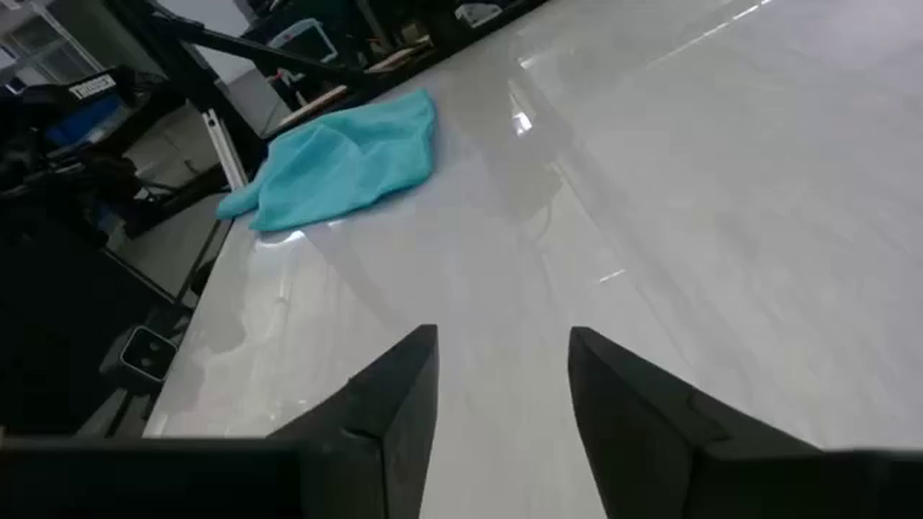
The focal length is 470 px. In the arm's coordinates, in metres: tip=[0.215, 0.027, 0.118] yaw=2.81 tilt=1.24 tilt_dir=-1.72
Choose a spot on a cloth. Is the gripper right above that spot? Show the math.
Cloth: pixel (354, 156)
Where the gripper would land: below the picture
Gap right in the picture ≈ -0.195 m
Gap up in the picture ≈ 0.390 m
Picture right, in the arm's axes = (cos(yaw), sin(yaw)) = (cos(2.81), sin(2.81)) = (-0.946, 0.326)
Picture up, in the arm's axes = (-sin(yaw), cos(yaw)) = (-0.326, -0.946)
Move = gap right · picture right + gap up · picture up = -0.195 · (-0.946, 0.326) + 0.390 · (-0.326, -0.946) = (0.057, -0.433) m
Target = tip + move = (0.215, 0.027) + (0.057, -0.433) = (0.272, -0.406) m
Distance to move = √(0.057² + (-0.433)²) = 0.437 m
Lined up (within 0.02 m)? 0.437 ≥ 0.02, so no
